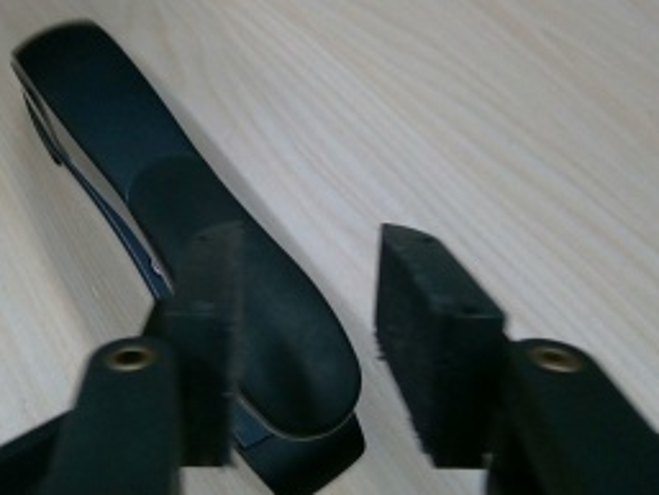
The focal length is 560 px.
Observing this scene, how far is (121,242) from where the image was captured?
24.7cm

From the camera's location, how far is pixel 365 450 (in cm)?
22.4

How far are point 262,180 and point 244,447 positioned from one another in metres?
0.13

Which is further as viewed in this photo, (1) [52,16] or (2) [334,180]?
(1) [52,16]

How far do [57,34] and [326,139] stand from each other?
135 mm

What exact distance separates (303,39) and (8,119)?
0.17 meters

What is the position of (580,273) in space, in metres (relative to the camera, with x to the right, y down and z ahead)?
(0.112, 0.011, 0.266)

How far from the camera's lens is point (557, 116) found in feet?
1.00

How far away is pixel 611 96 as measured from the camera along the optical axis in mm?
312

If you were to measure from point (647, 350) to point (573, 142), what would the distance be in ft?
0.35

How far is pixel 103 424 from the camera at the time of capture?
5.7 cm

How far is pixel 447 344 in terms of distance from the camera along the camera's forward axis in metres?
0.08

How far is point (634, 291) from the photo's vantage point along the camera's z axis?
0.867 feet

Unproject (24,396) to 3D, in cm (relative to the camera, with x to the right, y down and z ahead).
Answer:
(-12.7, 6.2, 21.9)

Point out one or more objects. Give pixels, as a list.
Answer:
- stapler [144, 170]

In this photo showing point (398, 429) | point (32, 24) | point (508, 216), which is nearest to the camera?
point (398, 429)

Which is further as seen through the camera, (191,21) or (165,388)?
(191,21)

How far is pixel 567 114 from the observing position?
30.5 centimetres
